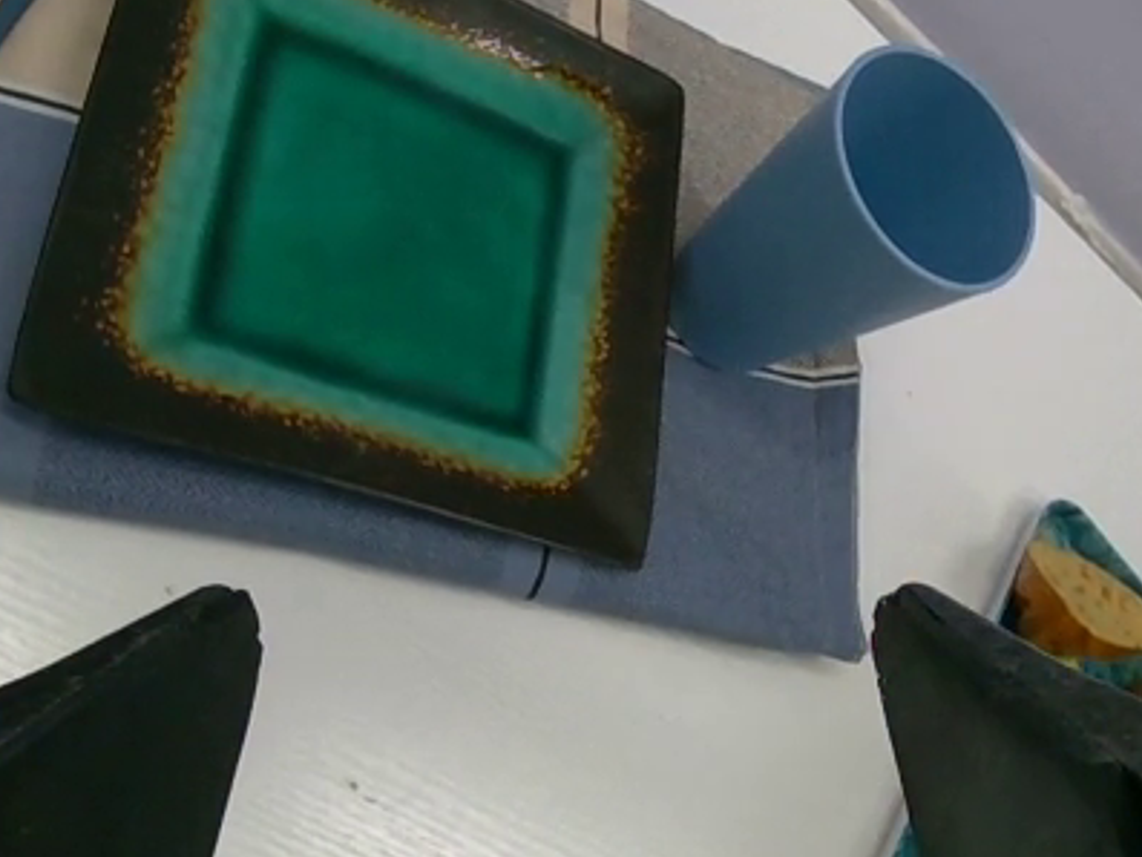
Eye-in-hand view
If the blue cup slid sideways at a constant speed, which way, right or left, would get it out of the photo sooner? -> right
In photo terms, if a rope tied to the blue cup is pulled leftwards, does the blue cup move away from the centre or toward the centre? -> toward the centre
